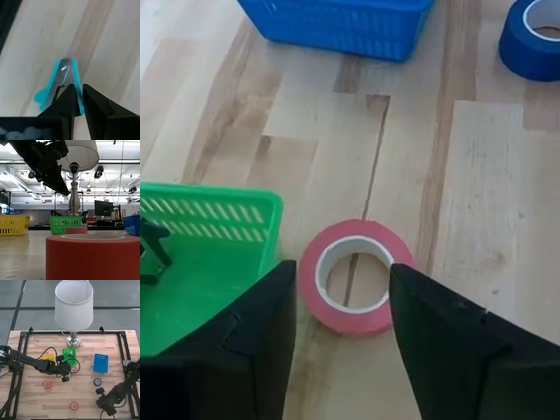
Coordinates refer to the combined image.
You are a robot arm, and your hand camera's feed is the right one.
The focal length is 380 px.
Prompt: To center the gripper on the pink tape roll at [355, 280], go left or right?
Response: right

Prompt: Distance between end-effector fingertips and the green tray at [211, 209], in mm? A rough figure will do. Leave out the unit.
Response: 123

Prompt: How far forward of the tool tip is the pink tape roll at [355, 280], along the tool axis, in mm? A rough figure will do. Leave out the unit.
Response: 101

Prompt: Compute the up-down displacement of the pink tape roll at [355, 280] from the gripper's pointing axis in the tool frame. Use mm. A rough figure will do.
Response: down 59

